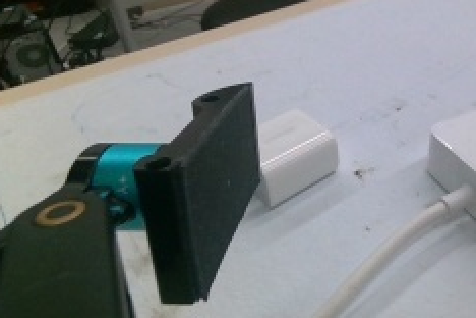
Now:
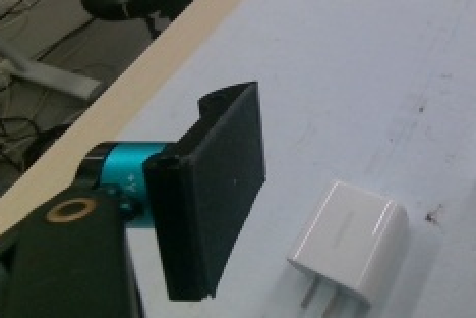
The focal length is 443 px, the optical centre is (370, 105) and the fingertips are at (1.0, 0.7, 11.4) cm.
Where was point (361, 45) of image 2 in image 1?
[376, 60]
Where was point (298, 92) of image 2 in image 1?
[309, 72]
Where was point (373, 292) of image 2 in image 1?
[277, 194]
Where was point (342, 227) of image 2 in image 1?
[279, 134]
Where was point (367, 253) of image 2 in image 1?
[286, 154]
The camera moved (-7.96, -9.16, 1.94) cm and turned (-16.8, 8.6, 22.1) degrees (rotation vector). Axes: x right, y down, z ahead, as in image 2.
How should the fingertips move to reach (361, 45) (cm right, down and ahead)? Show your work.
Match in image 1: (376, 60)
Lens distortion: small
Corrected for the turn = (376, 60) rotated by (16.8, -8.6, -22.1) degrees = (263, -63)
Disparity in y = -63 − 45 = -108 px
Pixels from centre = -63 − 105 = -168 px
Depth = (focal length × move down − pixels from centre × move ahead) ÷ disparity = (443 × (-9.16) − (-168) × 1.94) ÷ (-108) = (-4057.88 − (-325.92)) ÷ (-108) = -3731.96 ÷ (-108) = 34.6 cm
Right of the camera = (x − centre x) × depth ÷ focal length = (361 − 370) × 34.6 ÷ 443 = -0.7 cm
Down from the camera = (y − centre y) × depth ÷ focal length = (45 − 105) × 34.6 ÷ 443 = -4.7 cm
From the fingertips = (right, down, depth) − fingertips = (-0.7, -4.7, 34.6) − (1.0, 0.7, 11.4) = (-1.7, -5.4, 23.2) cm
Would closing now pinch that exact spot? no
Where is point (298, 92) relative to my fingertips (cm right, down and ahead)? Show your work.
Match in image 1: (309, 72)
Lens distortion: small
Corrected for the turn = (309, 72) rotated by (16.8, -8.6, -22.1) degrees = (199, -24)
Disparity in y = -24 − 92 = -116 px
Pixels from centre = -24 − 105 = -129 px
Depth = (focal length × move down − pixels from centre × move ahead) ÷ disparity = (443 × (-9.16) − (-129) × 1.94) ÷ (-116) = (-4057.88 − (-250.26)) ÷ (-116) = -3807.62 ÷ (-116) = 32.8 cm
Right of the camera = (x − centre x) × depth ÷ focal length = (298 − 370) × 32.8 ÷ 443 = -5.3 cm
Down from the camera = (y − centre y) × depth ÷ focal length = (92 − 105) × 32.8 ÷ 443 = -1.0 cm
From the fingertips = (right, down, depth) − fingertips = (-5.3, -1.0, 32.8) − (1.0, 0.7, 11.4) = (-6.3, -1.7, 21.4) cm
Would closing now pinch that exact spot? no
